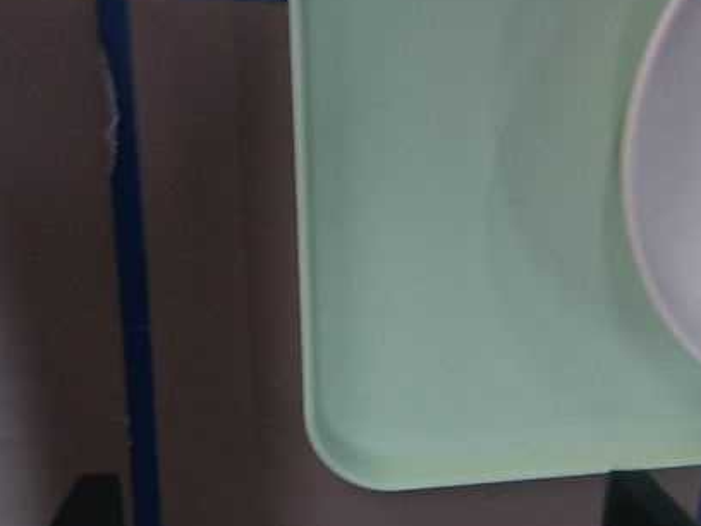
Give me the direct distance from point [71, 444] to point [249, 396].
a. 6.7cm
b. 12.9cm
c. 3.5cm
a
Give me the range from the camera to point [71, 444].
a. 53.6cm
b. 28.5cm
b
Depth to point [438, 473], please.
a. 67.3cm
b. 30.8cm
b
Compute the norm of the vector from point [664, 354] to point [344, 38].
a. 7.7cm
b. 17.7cm
c. 11.7cm
b
How far away from the viewer does point [249, 396] sit?
a. 29.5cm
b. 53.7cm
a
Tell me if point [344, 38] is beyond 40cm from the camera.
a. No
b. Yes
a
